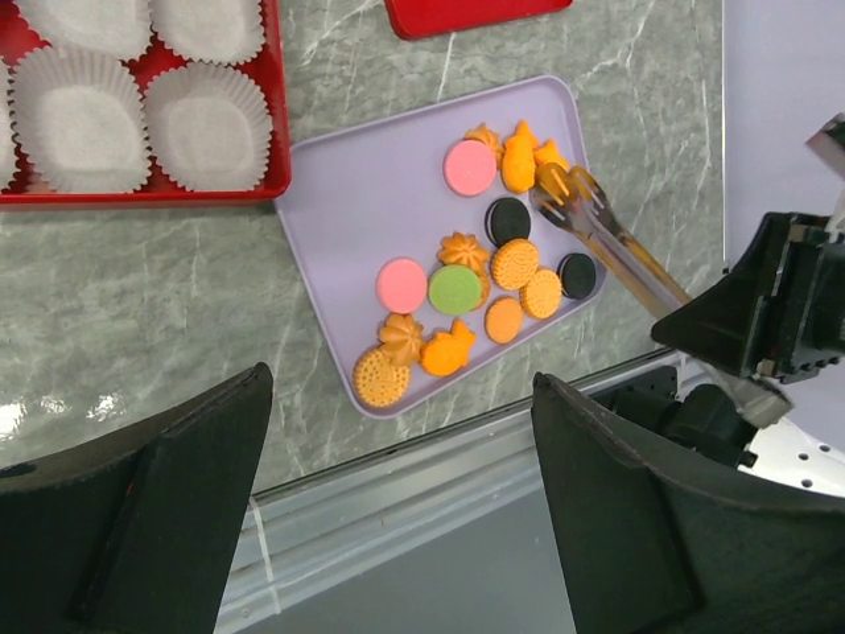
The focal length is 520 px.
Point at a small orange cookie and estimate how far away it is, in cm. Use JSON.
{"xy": [515, 264], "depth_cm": 45.7}
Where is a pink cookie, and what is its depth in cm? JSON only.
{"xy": [470, 161], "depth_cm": 42.8}
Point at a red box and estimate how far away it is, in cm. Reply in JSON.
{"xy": [165, 197], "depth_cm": 27.8}
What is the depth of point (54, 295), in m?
0.303
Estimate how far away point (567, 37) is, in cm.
49.0
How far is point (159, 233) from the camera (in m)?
0.328
